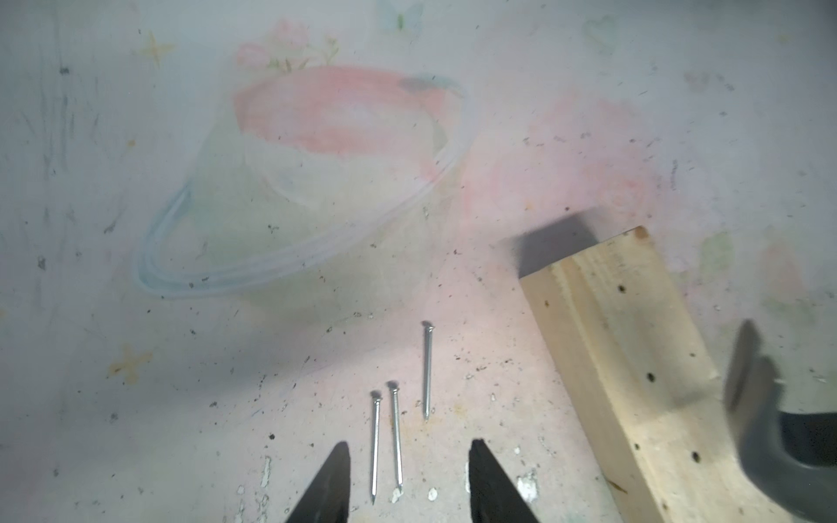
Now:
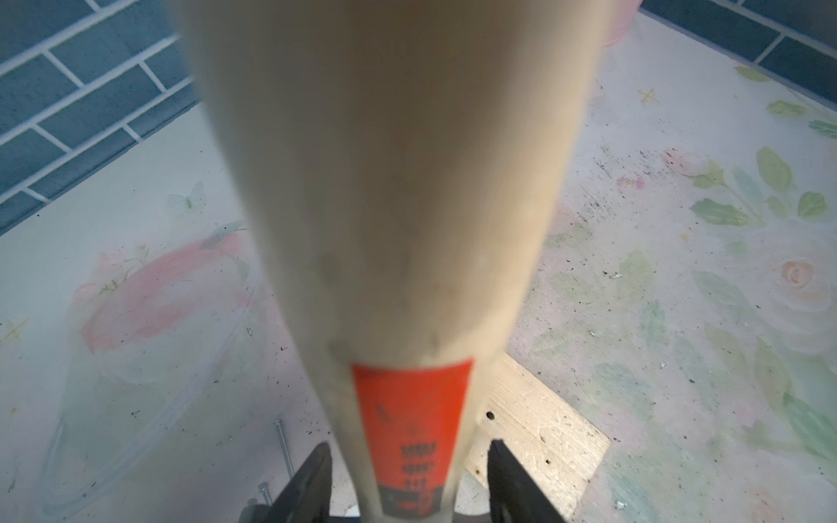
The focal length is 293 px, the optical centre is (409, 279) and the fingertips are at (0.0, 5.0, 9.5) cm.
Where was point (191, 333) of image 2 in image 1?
[360, 175]
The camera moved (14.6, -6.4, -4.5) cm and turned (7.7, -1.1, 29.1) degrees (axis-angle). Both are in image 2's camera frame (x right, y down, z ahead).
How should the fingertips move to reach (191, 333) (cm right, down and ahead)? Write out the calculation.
Same point in image 1: (360, 175)
Lens distortion: small
With the camera's turn undone = (360, 175) rotated by (-7.7, 1.1, -29.1) degrees = (334, 250)
Parallax in x = 334 - 191 = 143 px
Pixels from centre = 334 - 409 = -75 px
Depth = (focal length * move right - pixels from centre * move ahead) / parallax = (293 * 14.6 - (-75) * (-4.5)) / 143 = (4277.8 - 337.5) / 143 = 3940.3 / 143 = 27.6 cm
Right of the camera: about -20.5 cm
Down from the camera: about 4.6 cm
Offset = (right, down, depth) - fingertips = (-20.5, 4.6, 27.6) - (0.0, 5.0, 9.5) = (-20.5, -0.4, 18.1) cm
Would the fingertips close on that exact spot? no
